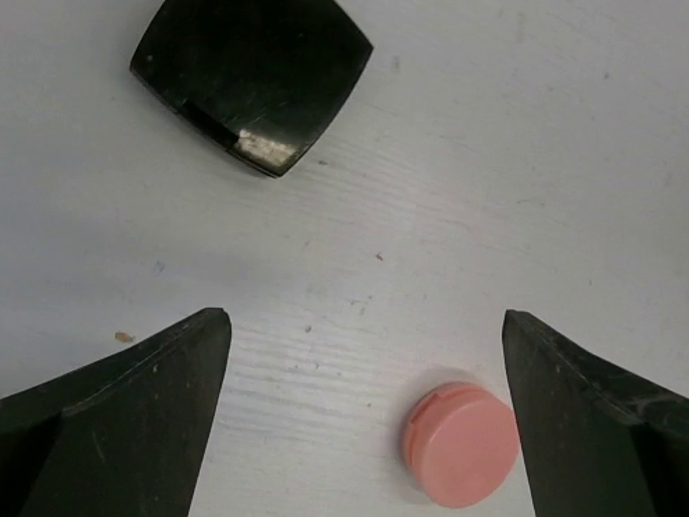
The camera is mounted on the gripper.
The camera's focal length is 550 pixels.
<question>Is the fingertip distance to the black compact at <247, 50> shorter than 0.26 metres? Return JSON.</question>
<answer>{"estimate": true}</answer>
